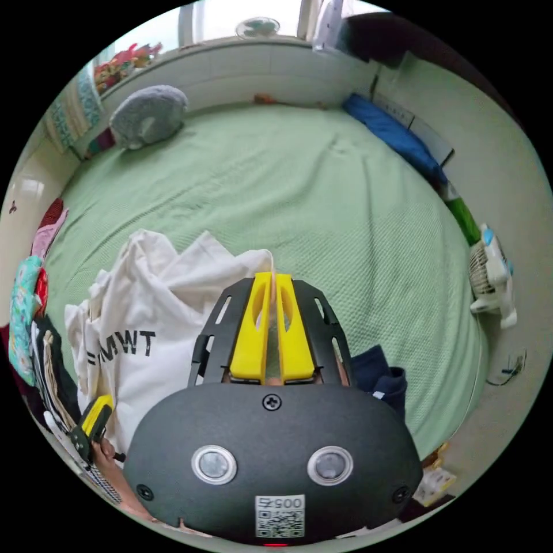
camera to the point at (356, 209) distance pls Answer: About 0.303 m.
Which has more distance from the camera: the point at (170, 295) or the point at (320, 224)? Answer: The point at (320, 224).
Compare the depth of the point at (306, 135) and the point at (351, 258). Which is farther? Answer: The point at (306, 135).
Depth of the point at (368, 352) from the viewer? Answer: About 0.186 m.
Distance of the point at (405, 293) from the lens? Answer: About 0.253 m.
